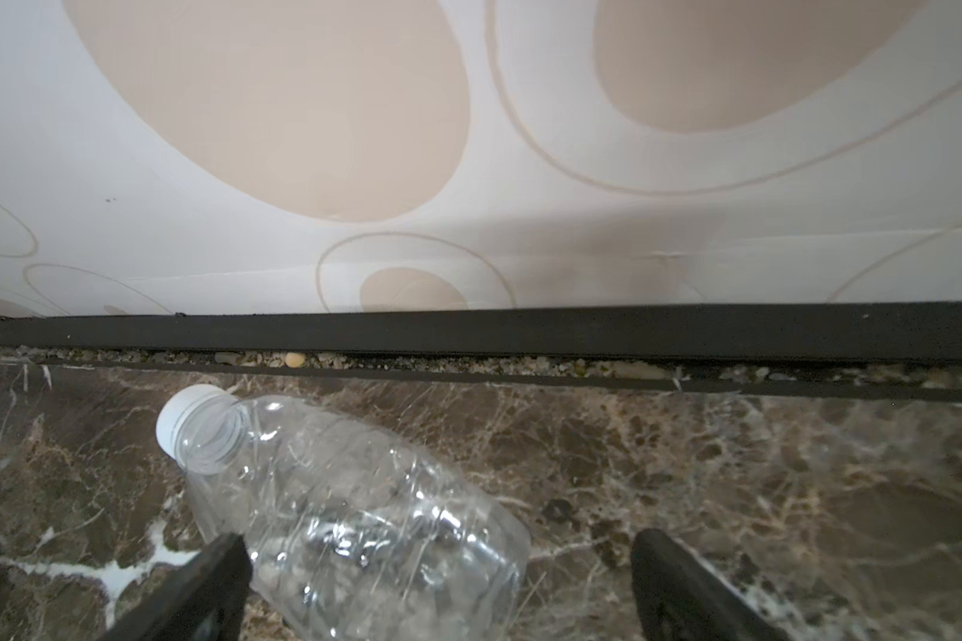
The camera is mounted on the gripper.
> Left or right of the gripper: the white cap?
Looks like left.
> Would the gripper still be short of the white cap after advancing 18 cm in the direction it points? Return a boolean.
False
